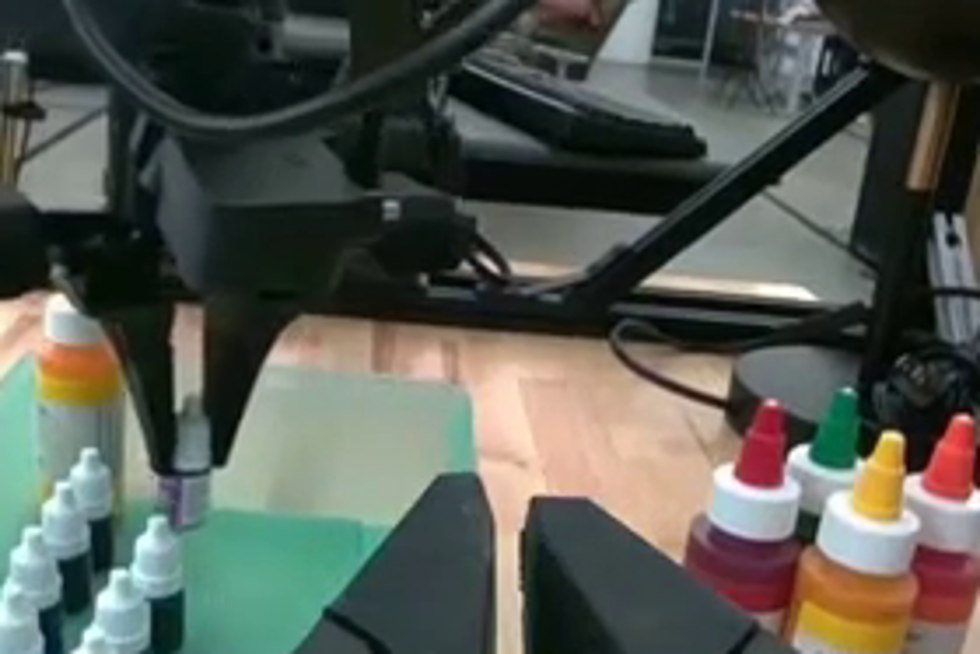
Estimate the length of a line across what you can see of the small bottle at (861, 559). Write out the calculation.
Real size ≈ 3.1 cm
Opposite edges: (807, 549), (906, 569)
Size in the image = sqrt((906 - 807)^2 + (569 - 549)^2) = 101 px
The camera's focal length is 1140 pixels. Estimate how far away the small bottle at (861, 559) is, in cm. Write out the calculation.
Distance from the camera = focal length * real size / size in the image = 1140 * 3.1 / 101 = 35.0 cm
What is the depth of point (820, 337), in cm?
97.7
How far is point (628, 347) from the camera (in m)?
0.96
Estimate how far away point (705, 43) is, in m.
4.44
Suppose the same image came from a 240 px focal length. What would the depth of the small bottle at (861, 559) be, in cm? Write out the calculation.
Distance from the camera = focal length * real size / size in the image = 240 * 3.1 / 101 = 7.4 cm
